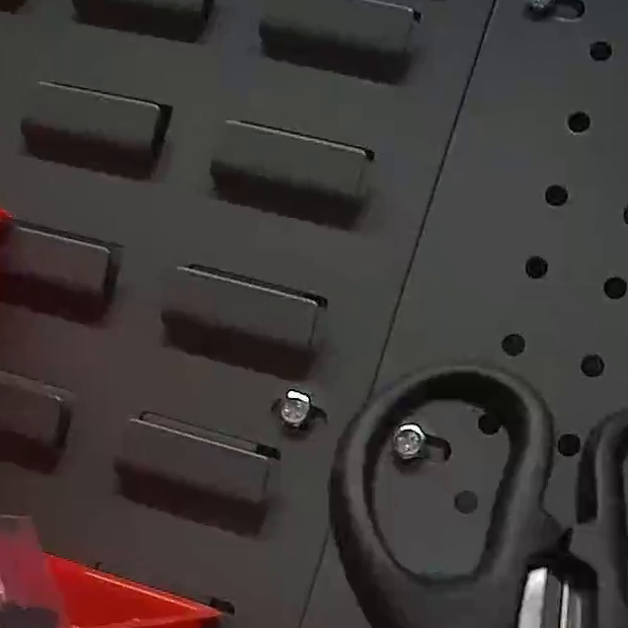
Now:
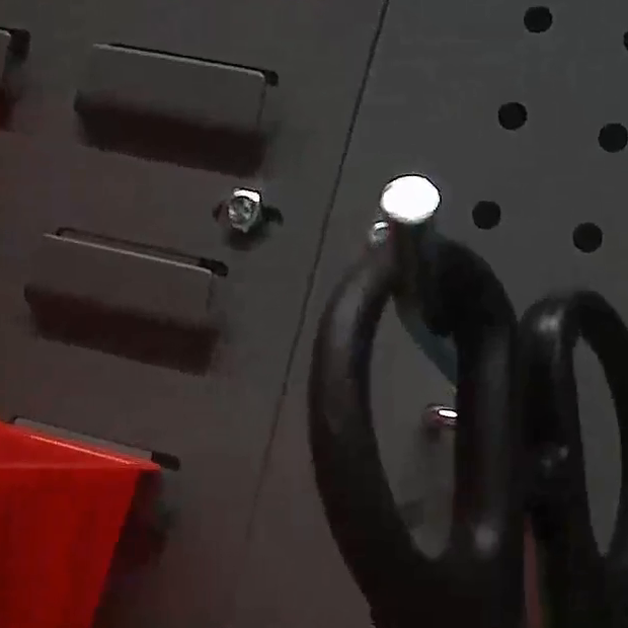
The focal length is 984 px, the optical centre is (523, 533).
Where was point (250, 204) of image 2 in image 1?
[301, 403]
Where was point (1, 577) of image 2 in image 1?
out of view
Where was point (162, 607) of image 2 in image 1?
out of view
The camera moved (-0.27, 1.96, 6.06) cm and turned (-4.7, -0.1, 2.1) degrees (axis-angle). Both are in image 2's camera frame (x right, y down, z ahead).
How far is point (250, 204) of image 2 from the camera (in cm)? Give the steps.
Same point in image 1: (301, 403)
Lens distortion: too large to triangulate
Estimated depth ~ 23.9 cm
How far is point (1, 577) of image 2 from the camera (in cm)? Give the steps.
Same point in image 1: out of view, so can't triangulate
Estimated depth ~ 19.0 cm
